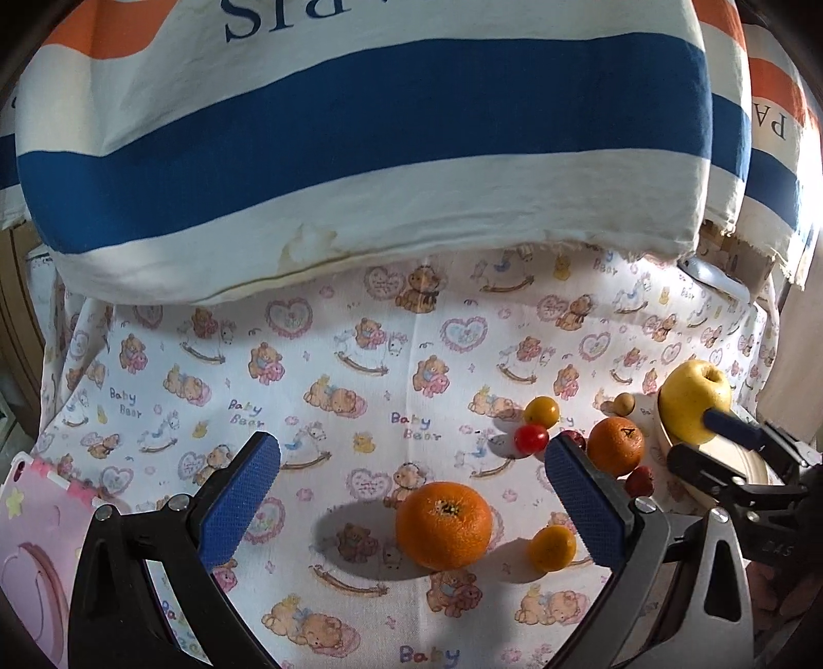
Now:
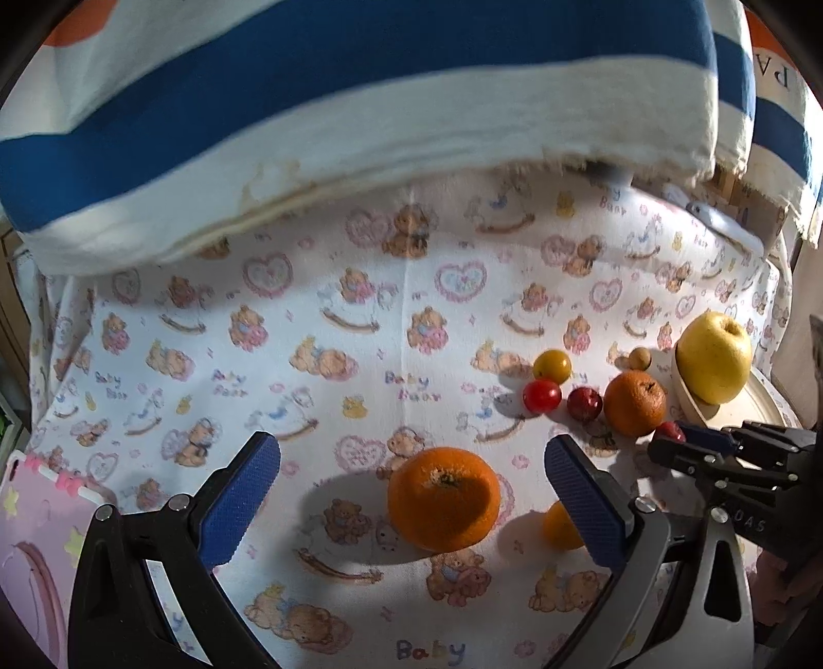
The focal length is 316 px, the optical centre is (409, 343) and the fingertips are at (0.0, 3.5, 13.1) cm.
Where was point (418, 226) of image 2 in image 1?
[429, 284]
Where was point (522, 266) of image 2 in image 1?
[520, 322]
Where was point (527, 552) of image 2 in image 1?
[514, 573]
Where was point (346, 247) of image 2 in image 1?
[364, 298]
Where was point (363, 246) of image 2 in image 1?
[379, 299]
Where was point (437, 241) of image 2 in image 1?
[445, 298]
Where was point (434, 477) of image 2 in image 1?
[438, 506]
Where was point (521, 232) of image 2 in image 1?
[521, 292]
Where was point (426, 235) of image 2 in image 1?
[436, 292]
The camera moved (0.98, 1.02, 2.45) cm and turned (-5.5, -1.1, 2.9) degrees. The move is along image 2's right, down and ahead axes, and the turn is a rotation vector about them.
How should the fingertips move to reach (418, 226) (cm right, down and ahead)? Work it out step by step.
Same point in image 1: (429, 284)
Lens distortion: too large to triangulate
Depth ≈ 18.6 cm
Right of the camera ≈ 0.5 cm
Down from the camera ≈ -7.2 cm
From the fingertips = (right, down, depth) - fingertips = (0.5, -7.2, 18.6) - (0.0, 3.5, 13.1) = (0.5, -10.7, 5.5) cm
Between the fingers? no
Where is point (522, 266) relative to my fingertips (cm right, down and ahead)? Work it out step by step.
Same point in image 1: (520, 322)
Lens distortion: too large to triangulate
Depth ≈ 20.9 cm
Right of the camera ≈ 8.0 cm
Down from the camera ≈ -5.4 cm
From the fingertips = (right, down, depth) - fingertips = (8.0, -5.4, 20.9) - (0.0, 3.5, 13.1) = (8.0, -8.9, 7.8) cm
Between the fingers? no
